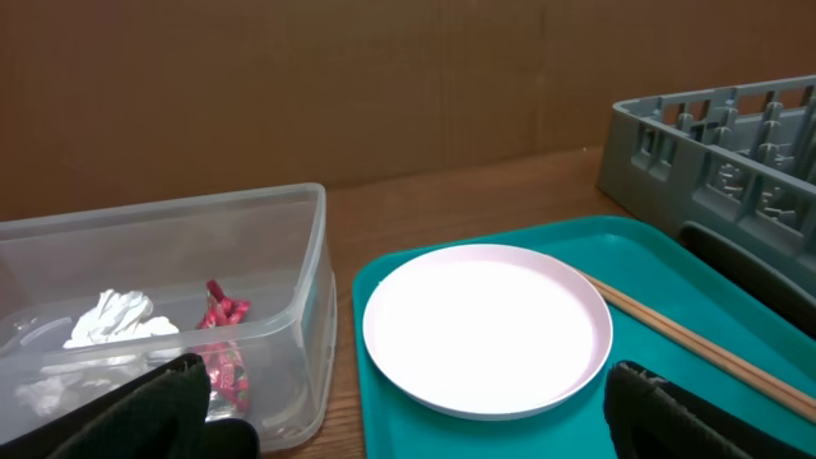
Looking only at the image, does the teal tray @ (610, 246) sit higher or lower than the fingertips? The teal tray @ (610, 246) is higher in the image.
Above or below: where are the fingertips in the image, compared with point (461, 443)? The fingertips appear above point (461, 443) in the image.
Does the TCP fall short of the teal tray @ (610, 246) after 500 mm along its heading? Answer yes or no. No.
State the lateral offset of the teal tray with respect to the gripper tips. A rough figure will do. Seen from the wrist camera, the teal tray is offset from the fingertips by 203 mm right.
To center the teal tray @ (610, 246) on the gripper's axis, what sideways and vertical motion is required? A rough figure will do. To center the teal tray @ (610, 246) on the tool axis, the gripper moves 203 mm right and 126 mm down.
